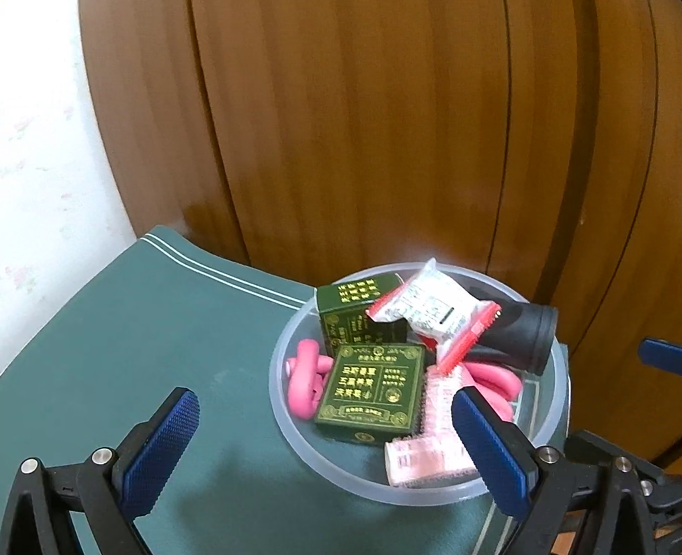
estimated depth of the spot at column 240, row 532 ... 142 millimetres
closest to lens, the spot at column 400, row 69 or the spot at column 266, row 80 ... the spot at column 400, row 69
the spot at column 460, row 206 z-depth ... 244 millimetres
front-most of the spot at column 176, row 125, the spot at column 484, row 169 ... the spot at column 484, row 169
distance camera to the spot at column 233, row 148 ... 311 millimetres
